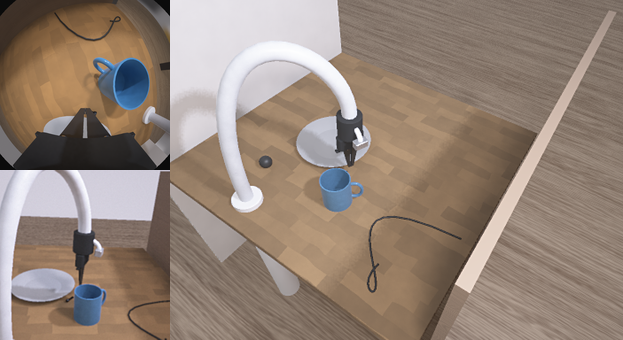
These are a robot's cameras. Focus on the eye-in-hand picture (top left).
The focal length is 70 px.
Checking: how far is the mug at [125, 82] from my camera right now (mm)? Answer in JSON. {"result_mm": 185}
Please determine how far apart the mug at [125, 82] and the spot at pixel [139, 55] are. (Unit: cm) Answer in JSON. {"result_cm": 14.0}
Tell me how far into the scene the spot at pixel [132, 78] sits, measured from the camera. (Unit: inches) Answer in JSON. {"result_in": 5.9}
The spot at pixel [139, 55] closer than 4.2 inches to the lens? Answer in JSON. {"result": false}
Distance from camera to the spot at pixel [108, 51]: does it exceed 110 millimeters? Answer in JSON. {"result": true}
